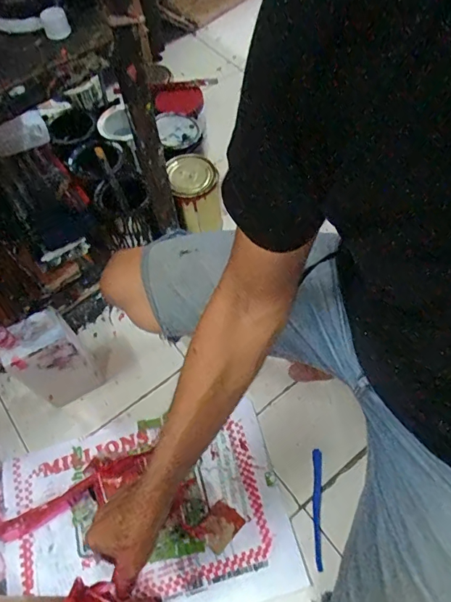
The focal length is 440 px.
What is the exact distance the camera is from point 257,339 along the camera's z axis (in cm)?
44.8

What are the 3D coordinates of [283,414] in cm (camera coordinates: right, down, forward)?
(9.8, 19.0, 73.6)

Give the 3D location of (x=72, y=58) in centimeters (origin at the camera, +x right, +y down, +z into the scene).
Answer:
(-16.5, -26.2, 47.5)

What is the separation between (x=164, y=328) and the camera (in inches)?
24.04

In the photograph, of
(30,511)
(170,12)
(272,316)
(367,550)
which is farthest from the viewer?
(170,12)

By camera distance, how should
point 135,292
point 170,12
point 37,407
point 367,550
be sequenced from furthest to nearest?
point 170,12, point 37,407, point 135,292, point 367,550

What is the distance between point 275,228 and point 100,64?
288 mm

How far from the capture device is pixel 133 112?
58.5cm

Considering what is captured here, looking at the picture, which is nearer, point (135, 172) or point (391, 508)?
point (391, 508)

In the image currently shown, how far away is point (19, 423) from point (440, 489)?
64.1cm

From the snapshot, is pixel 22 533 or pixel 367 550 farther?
pixel 22 533

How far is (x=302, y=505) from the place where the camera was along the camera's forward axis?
0.670 metres

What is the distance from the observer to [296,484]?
0.684m

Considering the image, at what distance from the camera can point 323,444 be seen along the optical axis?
710 mm

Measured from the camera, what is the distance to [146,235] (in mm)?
851

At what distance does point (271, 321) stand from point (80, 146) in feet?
2.035

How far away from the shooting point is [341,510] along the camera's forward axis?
663 mm

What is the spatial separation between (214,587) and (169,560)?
0.074 meters

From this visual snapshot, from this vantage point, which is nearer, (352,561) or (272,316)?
(272,316)

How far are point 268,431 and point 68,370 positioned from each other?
13.25 inches

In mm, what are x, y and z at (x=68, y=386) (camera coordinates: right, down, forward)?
(-260, 142, 729)

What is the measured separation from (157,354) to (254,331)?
0.384m

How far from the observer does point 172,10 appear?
3.961 feet
